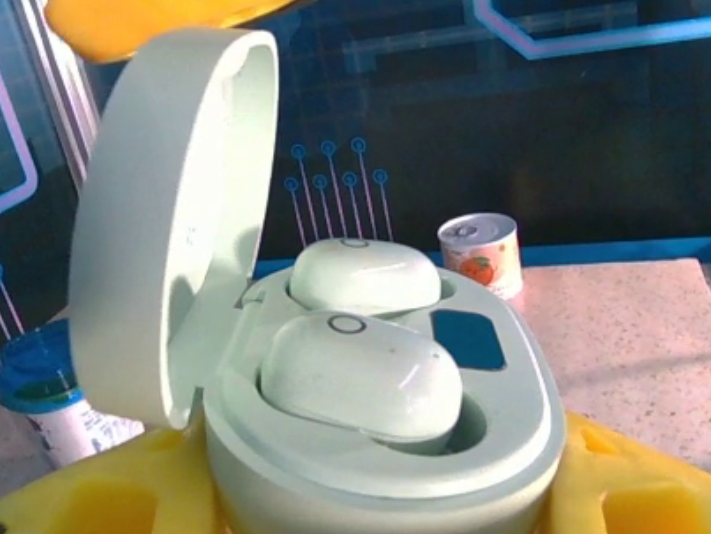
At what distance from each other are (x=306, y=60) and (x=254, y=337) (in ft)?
2.265

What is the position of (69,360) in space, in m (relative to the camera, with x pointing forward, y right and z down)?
(0.486, -0.198, 0.064)

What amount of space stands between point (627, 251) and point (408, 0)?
346 mm

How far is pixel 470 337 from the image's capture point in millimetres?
86

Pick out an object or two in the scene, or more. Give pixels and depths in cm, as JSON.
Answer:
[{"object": "case", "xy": [374, 489], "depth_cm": 6.2}]

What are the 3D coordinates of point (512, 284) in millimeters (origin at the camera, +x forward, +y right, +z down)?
(646, 148, 16)

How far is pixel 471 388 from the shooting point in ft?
0.250

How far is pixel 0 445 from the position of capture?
60.1cm

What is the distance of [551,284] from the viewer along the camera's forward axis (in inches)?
25.77

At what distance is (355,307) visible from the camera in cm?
9.1

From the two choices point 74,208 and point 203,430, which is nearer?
point 203,430

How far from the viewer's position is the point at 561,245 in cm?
74.4

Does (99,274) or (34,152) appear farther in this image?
(34,152)

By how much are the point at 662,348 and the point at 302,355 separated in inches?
20.74

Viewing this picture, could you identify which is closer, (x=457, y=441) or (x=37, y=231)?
(x=457, y=441)

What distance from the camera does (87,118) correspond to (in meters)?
0.822

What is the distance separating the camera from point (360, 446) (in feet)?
0.216
